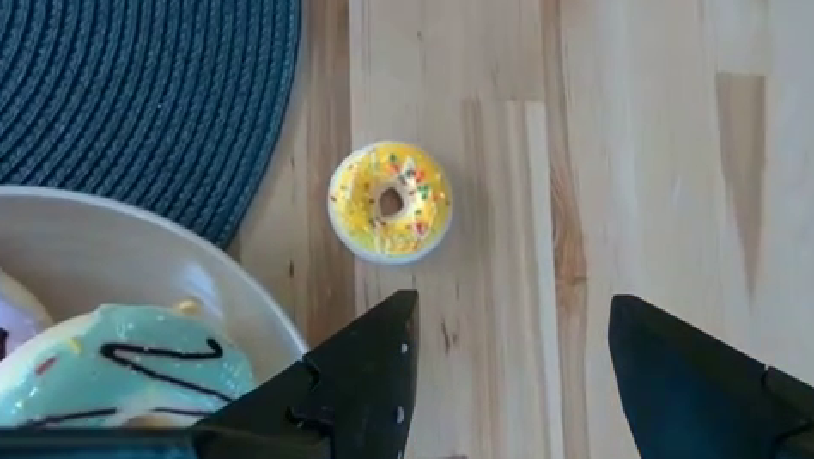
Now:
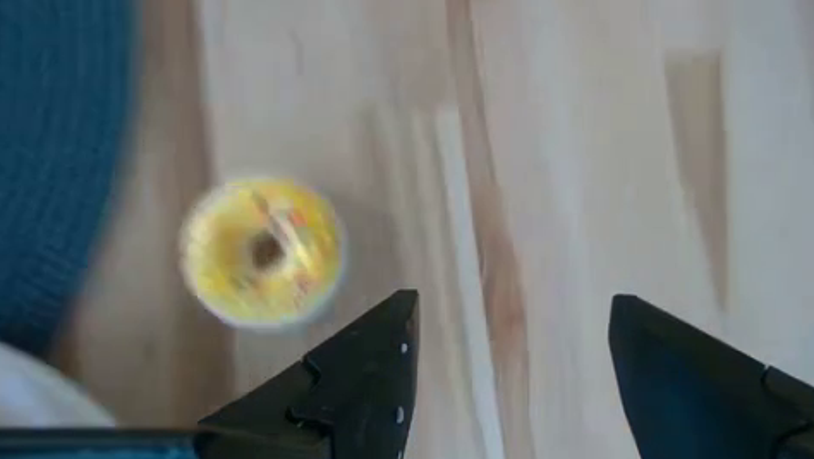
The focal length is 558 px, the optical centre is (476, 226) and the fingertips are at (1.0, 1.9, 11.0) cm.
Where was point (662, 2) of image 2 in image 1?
[717, 28]
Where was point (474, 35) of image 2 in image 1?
[562, 44]
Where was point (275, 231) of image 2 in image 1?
[403, 185]
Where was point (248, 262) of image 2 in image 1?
[380, 207]
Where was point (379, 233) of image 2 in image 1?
[477, 197]
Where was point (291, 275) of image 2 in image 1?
[412, 221]
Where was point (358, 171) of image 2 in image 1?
[462, 147]
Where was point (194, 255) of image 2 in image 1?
[342, 198]
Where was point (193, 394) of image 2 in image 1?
[324, 308]
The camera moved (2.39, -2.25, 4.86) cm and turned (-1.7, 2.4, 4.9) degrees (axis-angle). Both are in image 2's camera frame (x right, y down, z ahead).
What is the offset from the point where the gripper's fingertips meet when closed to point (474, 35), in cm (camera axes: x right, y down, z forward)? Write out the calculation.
In image 1: (562, 44)
Lens distortion: small
Corrected for the turn = (562, 44) rotated by (1.7, -2.4, -4.9) degrees = (522, 21)
Parallax in x = 522 − 474 = 48 px
Pixels from centre = 522 − 476 = 46 px
Depth = (focal length × move right − pixels from centre × move ahead) ÷ parallax = (558 × 2.39 − 46 × 4.86) ÷ 48 = (1333.62 − 223.56) ÷ 48 = 1110.06 ÷ 48 = 23.1 cm
Right of the camera = (x − centre x) × depth ÷ focal length = (474 − 476) × 23.1 ÷ 558 = -0.1 cm
Down from the camera = (y − centre y) × depth ÷ focal length = (35 − 226) × 23.1 ÷ 558 = -7.9 cm
From the fingertips = (right, down, depth) − fingertips = (-0.1, -7.9, 23.1) − (1.0, 1.9, 11.0) = (-1.1, -9.8, 12.1) cm
If I closed now, would that point be between the fingertips? no
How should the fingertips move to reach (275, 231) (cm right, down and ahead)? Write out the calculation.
In image 1: (403, 185)
Lens distortion: small
Corrected for the turn = (403, 185) rotated by (1.7, -2.4, -4.9) degrees = (375, 175)
Parallax in x = 375 − 275 = 100 px
Pixels from centre = 375 − 476 = -101 px
Depth = (focal length × move right − pixels from centre × move ahead) ÷ parallax = (558 × 2.39 − (-101) × 4.86) ÷ 100 = (1333.62 − (-490.86)) ÷ 100 = 1824.48 ÷ 100 = 18.2 cm
Right of the camera = (x − centre x) × depth ÷ focal length = (275 − 476) × 18.2 ÷ 558 = -6.6 cm
Down from the camera = (y − centre y) × depth ÷ focal length = (231 − 226) × 18.2 ÷ 558 = 0.2 cm
From the fingertips = (right, down, depth) − fingertips = (-6.6, 0.2, 18.2) − (1.0, 1.9, 11.0) = (-7.6, -1.7, 7.2) cm
If I closed now, would that point be between the fingertips? no
